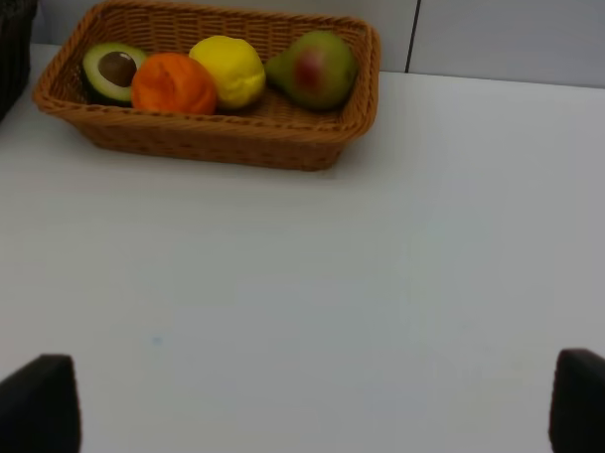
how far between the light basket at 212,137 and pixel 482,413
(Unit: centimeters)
It's about 29.1 cm.

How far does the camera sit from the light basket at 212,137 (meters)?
Its depth is about 0.494 m.

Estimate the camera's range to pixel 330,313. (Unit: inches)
16.7 in from the camera.

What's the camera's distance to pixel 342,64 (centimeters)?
Approximately 54.5 cm.

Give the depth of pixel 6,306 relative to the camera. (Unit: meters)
Roughly 0.424 m.

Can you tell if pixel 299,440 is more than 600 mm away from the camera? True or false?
false

